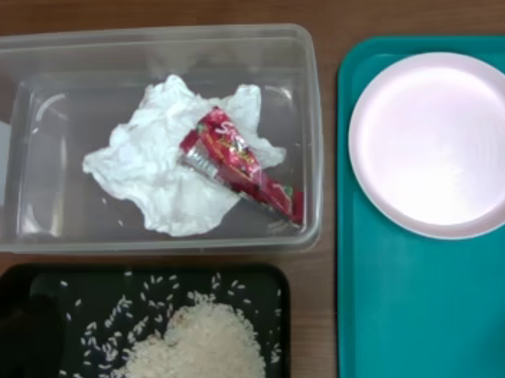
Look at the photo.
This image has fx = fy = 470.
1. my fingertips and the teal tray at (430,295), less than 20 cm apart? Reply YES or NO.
NO
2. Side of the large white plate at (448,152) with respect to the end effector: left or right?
right
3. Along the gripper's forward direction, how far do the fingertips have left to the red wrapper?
about 31.1 cm
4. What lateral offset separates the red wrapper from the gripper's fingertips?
left by 6.4 cm
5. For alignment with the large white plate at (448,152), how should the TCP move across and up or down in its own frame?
right by 15.8 cm, then down by 13.5 cm
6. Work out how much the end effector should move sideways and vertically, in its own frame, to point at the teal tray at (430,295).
right by 13.3 cm, then down by 24.4 cm
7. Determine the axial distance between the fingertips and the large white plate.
about 35.3 cm
